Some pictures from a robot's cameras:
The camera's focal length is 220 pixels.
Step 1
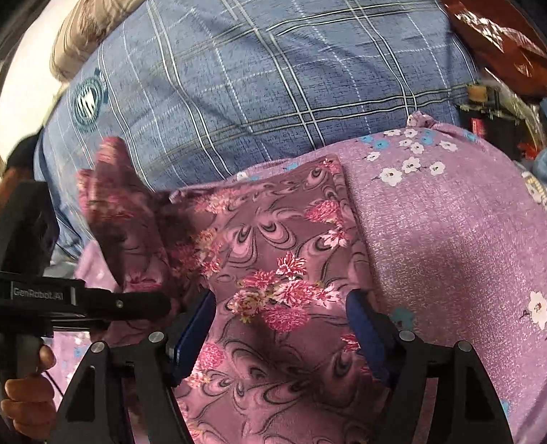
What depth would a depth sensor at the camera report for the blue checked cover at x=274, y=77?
The depth is 9.3 in.

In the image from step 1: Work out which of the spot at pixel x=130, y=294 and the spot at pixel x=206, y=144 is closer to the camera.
The spot at pixel x=130, y=294 is in front.

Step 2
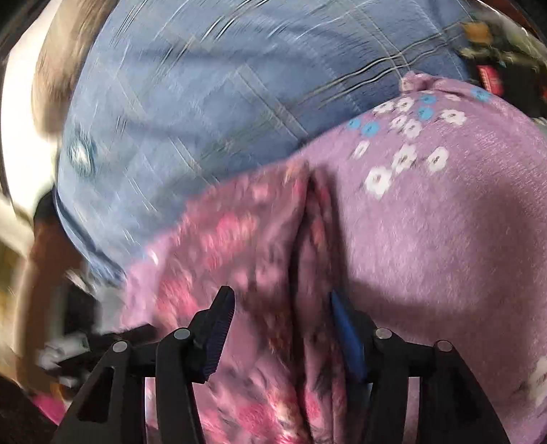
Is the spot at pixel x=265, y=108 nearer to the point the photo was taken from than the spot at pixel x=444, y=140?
no

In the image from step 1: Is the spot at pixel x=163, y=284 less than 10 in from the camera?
yes

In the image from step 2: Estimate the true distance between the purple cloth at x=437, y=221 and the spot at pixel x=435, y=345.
My estimate is 2.7 in.

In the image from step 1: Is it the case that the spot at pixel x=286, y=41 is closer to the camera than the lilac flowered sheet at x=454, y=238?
no

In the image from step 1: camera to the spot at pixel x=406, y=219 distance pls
Somewhere near 5.6 in.

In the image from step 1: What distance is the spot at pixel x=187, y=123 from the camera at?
About 11.4 in from the camera.

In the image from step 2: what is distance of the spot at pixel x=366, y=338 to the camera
The camera is 2.8 in from the spot at pixel x=366, y=338.

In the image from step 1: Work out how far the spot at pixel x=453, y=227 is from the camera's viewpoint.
Its depth is about 4.7 in.

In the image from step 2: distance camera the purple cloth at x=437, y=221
It's 3.9 in away.

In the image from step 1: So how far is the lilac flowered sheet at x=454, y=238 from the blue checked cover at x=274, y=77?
About 10.3 in.

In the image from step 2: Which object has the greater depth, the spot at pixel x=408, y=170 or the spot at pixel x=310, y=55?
The spot at pixel x=310, y=55 is the more distant one.

